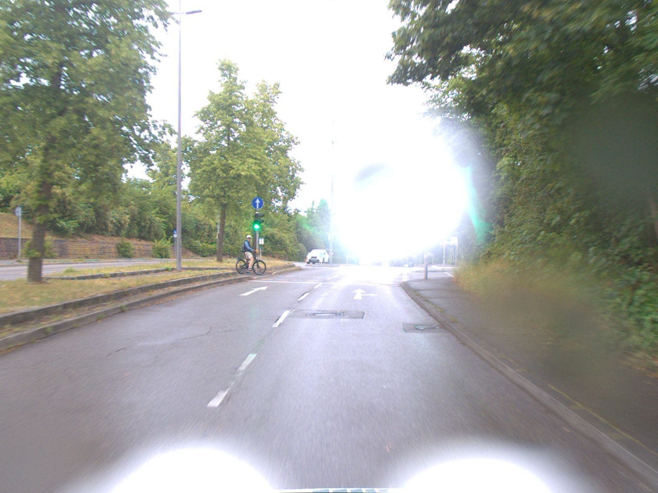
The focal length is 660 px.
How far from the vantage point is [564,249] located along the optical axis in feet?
43.7

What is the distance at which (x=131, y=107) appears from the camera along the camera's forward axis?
49.6 feet

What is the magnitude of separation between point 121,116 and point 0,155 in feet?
8.16

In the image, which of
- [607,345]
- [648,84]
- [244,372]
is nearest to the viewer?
[244,372]

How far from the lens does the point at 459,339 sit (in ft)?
35.6

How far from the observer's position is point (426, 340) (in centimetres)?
1060

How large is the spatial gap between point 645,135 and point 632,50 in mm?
3726

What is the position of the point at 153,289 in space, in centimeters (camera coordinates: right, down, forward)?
(-466, 108, 1762)

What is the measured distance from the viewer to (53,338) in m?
10.0

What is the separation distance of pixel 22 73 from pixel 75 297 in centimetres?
503

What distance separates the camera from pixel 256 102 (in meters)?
43.9

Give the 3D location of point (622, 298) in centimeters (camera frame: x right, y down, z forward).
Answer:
(394, 66, 891)

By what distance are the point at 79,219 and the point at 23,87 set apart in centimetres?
3461

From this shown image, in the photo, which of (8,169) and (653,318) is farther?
(8,169)

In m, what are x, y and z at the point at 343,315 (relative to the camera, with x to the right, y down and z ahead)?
(0.31, 1.41, 14.31)

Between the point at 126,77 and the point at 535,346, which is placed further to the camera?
the point at 126,77

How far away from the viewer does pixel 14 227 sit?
44185 millimetres

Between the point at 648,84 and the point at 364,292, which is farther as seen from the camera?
the point at 364,292

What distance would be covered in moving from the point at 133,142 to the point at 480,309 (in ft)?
28.3

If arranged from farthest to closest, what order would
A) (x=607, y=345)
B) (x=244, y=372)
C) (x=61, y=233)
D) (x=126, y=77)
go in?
(x=61, y=233) > (x=126, y=77) > (x=607, y=345) > (x=244, y=372)

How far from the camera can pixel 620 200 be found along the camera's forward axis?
1206 cm

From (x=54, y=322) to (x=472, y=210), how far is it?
792 inches

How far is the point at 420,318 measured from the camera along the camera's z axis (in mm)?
14170
